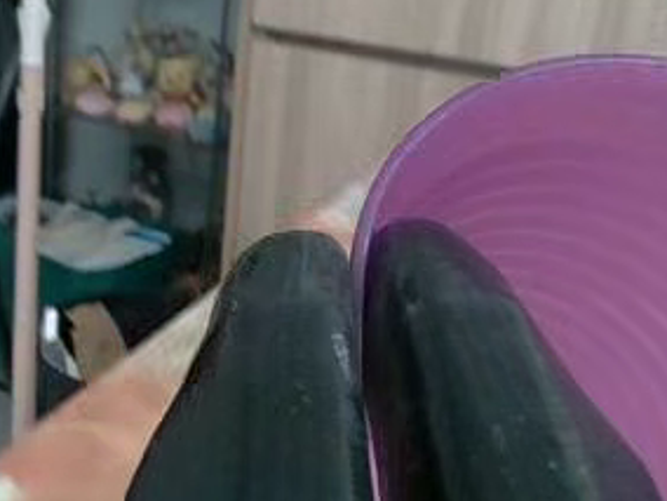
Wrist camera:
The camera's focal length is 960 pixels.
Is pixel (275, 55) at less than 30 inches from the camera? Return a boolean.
False
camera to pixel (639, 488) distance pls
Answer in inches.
2.6 inches
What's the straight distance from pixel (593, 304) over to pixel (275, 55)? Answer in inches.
45.2 inches
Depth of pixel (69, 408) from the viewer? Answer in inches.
14.5 inches
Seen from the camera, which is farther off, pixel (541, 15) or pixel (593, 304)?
Pixel (541, 15)
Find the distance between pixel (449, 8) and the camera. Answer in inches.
45.4 inches
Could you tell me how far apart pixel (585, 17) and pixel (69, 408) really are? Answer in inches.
35.2 inches
